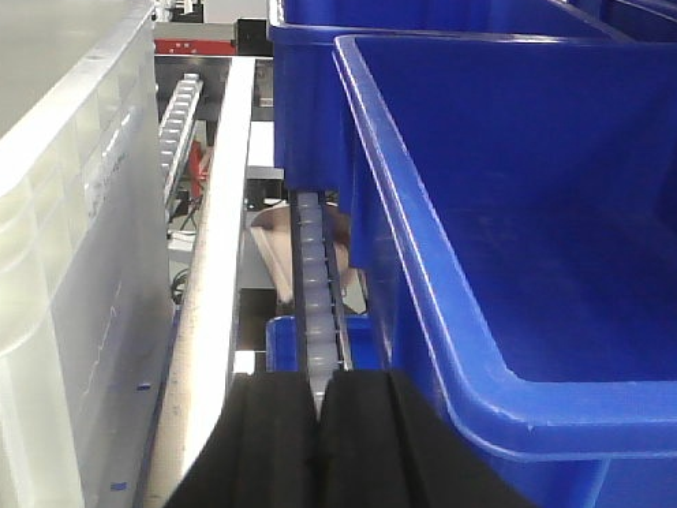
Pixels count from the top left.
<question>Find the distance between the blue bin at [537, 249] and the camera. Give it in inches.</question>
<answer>About 24.6 inches.</answer>
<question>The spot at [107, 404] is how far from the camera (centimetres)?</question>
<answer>I'd say 35.7 centimetres.</answer>
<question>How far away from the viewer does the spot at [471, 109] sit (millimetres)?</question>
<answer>Its depth is about 627 millimetres.</answer>
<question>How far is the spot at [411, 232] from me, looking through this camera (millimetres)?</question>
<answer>Around 293 millimetres.</answer>
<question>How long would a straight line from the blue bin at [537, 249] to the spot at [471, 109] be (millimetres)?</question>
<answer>About 141 millimetres, straight-line.</answer>
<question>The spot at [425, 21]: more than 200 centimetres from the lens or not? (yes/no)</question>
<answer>No</answer>
